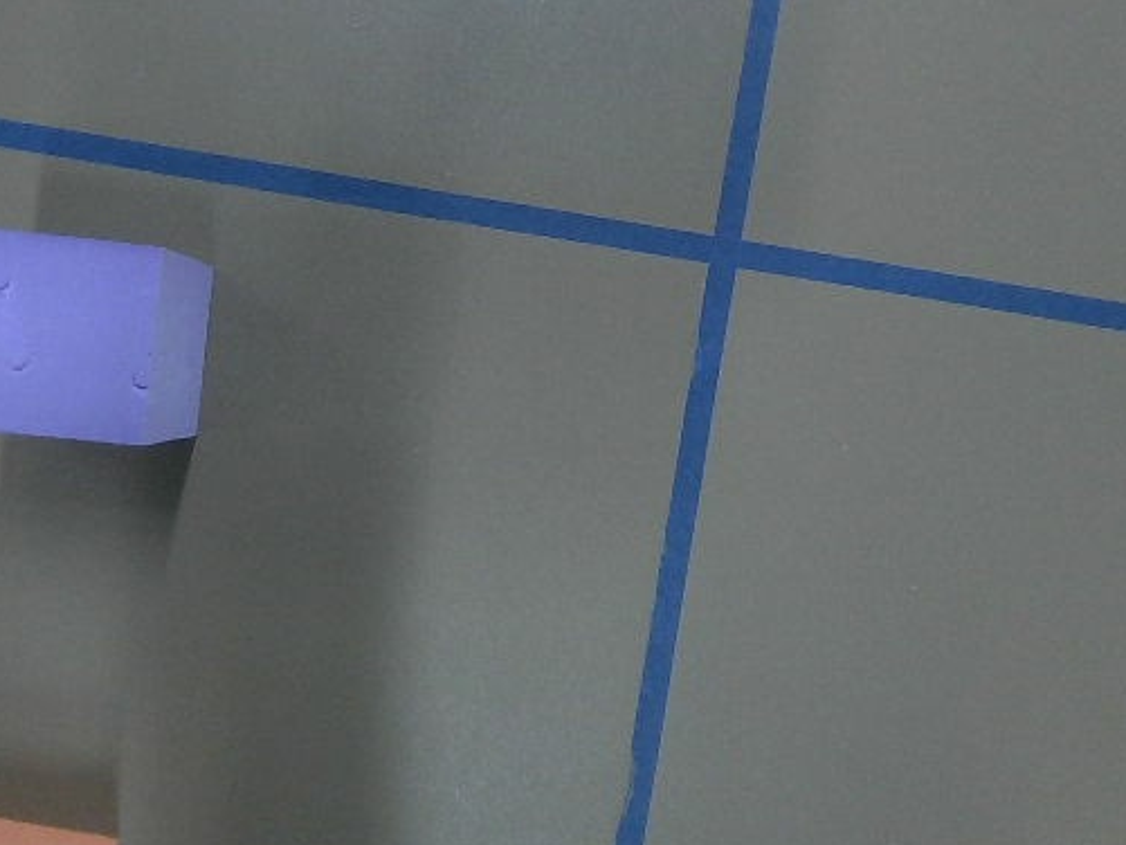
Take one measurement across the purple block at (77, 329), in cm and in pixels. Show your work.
Real span ≈ 5.9 cm
Endpoints: (67, 436), (87, 239)
Apparent span = √((87 − 67)² + (436 − 239)²) = 198 px
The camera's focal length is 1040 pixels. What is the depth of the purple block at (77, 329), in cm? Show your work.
Distance from the camera = focal length × real span ÷ apparent span = 1040 × 5.9 ÷ 198 = 31.0 cm
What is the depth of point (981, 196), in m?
0.374
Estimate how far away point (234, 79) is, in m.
0.371
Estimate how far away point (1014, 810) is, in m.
0.370
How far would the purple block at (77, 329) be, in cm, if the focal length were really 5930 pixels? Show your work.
Distance from the camera = focal length × real span ÷ apparent span = 5930 × 5.9 ÷ 198 = 176.7 cm
